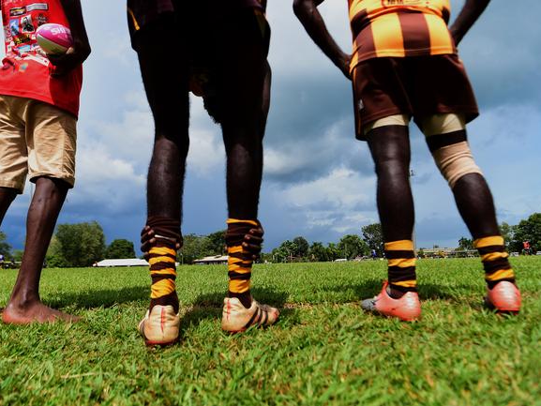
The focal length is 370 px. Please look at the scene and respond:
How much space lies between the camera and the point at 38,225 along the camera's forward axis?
9.42 ft

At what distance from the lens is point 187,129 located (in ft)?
7.64

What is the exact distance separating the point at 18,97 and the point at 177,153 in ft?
5.81

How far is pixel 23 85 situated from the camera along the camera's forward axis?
301cm

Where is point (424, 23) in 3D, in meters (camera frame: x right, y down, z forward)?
(0.97, -1.12, 2.32)

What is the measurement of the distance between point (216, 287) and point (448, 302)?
3.06 meters

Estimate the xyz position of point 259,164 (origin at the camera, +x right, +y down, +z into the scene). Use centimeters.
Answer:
(-7, -24, 234)

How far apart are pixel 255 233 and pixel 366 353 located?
97 cm

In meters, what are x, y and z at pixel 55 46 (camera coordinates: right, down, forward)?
(-1.73, -1.26, 2.99)

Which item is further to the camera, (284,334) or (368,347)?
(284,334)

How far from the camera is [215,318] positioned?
2535mm

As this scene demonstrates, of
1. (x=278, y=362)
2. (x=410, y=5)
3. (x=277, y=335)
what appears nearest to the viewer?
(x=278, y=362)

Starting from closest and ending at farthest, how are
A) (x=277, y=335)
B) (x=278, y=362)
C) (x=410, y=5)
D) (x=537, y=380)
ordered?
(x=537, y=380) → (x=278, y=362) → (x=277, y=335) → (x=410, y=5)

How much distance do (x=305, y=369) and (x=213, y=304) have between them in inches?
76.8

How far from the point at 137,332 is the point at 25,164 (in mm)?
1964

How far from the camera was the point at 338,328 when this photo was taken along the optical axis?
2031 millimetres

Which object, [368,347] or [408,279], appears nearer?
[368,347]

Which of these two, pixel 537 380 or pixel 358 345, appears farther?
pixel 358 345

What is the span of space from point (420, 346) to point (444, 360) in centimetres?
17

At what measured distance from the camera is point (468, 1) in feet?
8.60

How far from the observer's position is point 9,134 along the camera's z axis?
318cm

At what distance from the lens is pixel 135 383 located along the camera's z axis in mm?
1522

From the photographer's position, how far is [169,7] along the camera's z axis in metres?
2.12
